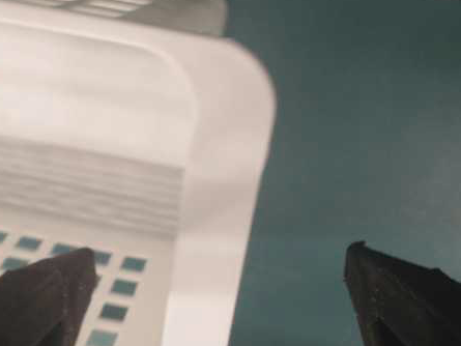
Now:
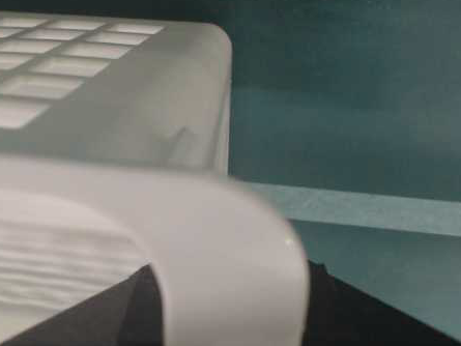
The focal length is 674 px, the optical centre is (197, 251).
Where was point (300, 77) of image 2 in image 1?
hidden
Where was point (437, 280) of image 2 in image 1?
out of view
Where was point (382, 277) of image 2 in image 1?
out of view
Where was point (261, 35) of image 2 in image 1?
hidden
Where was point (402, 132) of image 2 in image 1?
[284, 331]
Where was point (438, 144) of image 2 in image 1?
[306, 339]
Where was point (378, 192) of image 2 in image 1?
out of view
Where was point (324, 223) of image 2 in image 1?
out of view
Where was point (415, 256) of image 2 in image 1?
out of view
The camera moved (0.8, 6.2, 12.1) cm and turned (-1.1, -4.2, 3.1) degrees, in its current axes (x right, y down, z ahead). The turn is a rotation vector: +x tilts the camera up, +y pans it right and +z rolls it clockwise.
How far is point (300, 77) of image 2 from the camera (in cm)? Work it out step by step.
Match in image 1: hidden, so can't triangulate
Depth by eye ~ 18.6 cm
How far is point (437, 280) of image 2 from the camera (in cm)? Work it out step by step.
Match in image 1: out of view, so can't triangulate
Depth by eye ~ 21.3 cm
